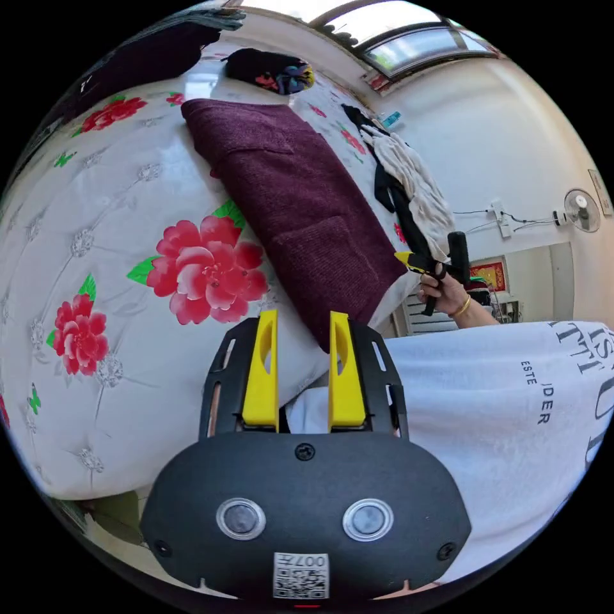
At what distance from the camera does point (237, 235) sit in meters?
0.202

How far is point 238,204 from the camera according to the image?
0.644ft

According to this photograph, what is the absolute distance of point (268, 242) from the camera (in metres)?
0.205

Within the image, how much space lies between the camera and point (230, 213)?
0.198 metres

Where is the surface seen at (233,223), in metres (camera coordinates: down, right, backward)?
(-0.112, -0.097, -0.200)

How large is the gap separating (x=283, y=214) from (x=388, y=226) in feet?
1.497

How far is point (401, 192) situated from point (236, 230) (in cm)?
79.1

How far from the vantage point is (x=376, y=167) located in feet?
1.972

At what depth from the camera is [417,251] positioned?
0.626 m

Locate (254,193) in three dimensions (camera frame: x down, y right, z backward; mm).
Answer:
(-144, -68, -186)

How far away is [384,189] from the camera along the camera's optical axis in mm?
558

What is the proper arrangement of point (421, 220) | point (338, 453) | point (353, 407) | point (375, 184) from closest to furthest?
point (338, 453) → point (353, 407) → point (375, 184) → point (421, 220)

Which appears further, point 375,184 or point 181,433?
point 375,184

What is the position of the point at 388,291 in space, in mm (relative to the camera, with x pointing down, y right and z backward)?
(-52, 197, -430)

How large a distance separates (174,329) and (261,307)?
0.101 meters

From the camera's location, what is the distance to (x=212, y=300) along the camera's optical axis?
177mm

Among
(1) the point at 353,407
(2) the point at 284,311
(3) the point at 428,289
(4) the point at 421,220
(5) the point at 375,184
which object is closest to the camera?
(1) the point at 353,407

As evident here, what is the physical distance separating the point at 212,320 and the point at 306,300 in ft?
0.369

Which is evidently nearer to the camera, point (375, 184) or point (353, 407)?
point (353, 407)

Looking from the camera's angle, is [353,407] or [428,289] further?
[428,289]

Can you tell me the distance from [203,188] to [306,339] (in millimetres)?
252

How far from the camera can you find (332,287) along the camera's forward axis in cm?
23.8

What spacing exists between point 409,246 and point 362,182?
0.307 m
